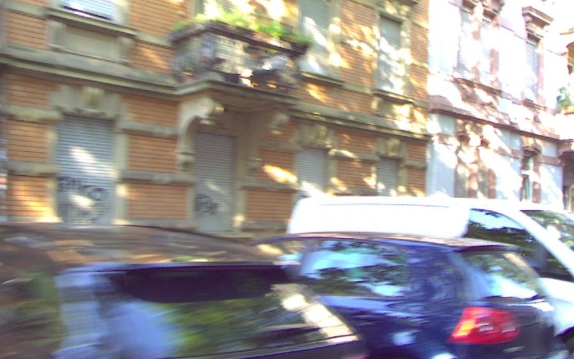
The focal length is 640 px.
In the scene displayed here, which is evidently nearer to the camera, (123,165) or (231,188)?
(123,165)

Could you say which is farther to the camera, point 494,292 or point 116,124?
point 116,124

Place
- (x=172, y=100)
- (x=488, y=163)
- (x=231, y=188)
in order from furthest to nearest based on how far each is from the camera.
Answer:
(x=488, y=163), (x=231, y=188), (x=172, y=100)

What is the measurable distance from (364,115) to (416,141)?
2362 mm

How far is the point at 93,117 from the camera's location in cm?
1095

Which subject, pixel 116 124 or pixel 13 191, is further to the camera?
pixel 116 124

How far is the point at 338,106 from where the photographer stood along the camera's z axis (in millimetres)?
15293

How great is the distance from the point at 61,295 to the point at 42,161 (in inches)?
323

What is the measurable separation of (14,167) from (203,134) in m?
3.99

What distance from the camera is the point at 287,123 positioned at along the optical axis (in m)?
14.1

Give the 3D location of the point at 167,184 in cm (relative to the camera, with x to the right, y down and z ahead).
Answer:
(-221, 8, 1179)

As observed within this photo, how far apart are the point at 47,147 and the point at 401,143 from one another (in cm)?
962

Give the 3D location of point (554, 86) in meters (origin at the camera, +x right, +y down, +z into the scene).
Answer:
(9.25, -3.07, 23.61)

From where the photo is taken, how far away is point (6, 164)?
9.55 m

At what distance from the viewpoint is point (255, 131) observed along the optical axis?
13.1 metres

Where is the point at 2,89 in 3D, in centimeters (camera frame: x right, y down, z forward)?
(-429, -131, 956)

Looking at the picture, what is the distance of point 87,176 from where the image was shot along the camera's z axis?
35.6 feet

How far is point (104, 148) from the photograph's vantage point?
11053 mm

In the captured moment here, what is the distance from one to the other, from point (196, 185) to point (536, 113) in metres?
14.2

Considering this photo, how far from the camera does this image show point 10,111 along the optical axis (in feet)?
31.7

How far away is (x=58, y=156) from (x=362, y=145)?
25.8ft

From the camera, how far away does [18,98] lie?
32.3 feet

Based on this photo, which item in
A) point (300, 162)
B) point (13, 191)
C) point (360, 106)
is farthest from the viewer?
point (360, 106)
